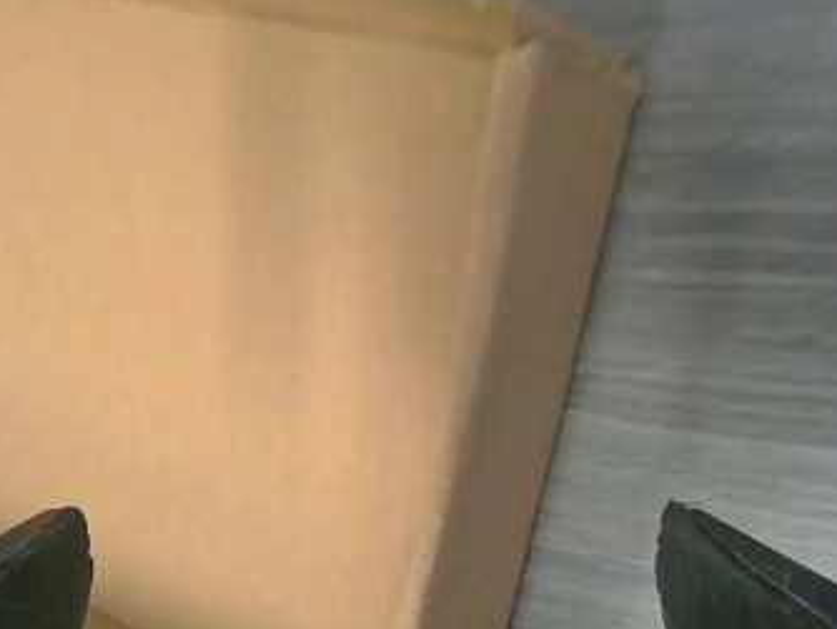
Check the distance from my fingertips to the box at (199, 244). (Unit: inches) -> 5.1 in
